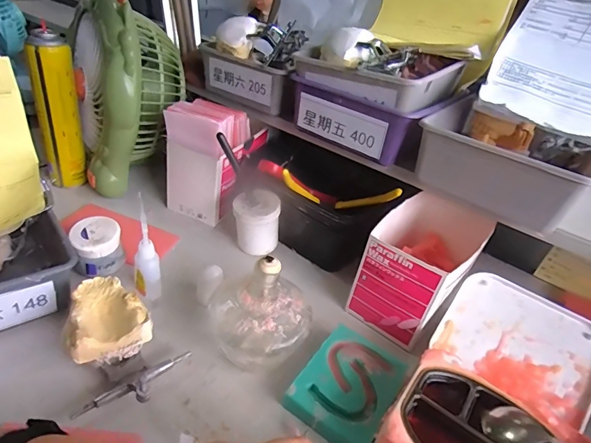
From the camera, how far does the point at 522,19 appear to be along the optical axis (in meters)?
0.49

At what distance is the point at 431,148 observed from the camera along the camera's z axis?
16.67 inches

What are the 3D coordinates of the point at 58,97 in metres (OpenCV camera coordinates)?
(-0.316, -0.165, 0.503)

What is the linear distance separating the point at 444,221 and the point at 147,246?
363 mm

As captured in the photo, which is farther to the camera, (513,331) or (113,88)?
(113,88)

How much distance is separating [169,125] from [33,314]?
0.26 metres

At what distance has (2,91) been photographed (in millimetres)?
411

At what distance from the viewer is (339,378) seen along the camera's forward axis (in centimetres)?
35.5

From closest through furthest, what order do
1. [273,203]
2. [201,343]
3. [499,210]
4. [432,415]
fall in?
[432,415] < [201,343] < [499,210] < [273,203]

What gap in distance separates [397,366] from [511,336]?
0.364 ft

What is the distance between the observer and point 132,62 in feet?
1.52

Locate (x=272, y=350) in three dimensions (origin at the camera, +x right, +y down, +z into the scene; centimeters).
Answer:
(-2.0, 10.7, 33.0)

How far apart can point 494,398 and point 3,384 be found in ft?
1.30

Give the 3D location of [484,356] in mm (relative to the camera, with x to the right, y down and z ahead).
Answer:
(171, 123, 383)

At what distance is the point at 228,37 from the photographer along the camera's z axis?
0.53 meters

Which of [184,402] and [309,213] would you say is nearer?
[184,402]

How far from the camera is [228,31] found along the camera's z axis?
1.730ft

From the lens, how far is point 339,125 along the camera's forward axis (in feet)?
1.55

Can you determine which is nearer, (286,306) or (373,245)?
(286,306)

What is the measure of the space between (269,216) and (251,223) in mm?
23

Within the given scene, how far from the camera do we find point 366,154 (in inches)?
18.33

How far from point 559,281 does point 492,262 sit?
0.261ft

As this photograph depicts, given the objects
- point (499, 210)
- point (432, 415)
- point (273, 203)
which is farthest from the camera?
point (273, 203)
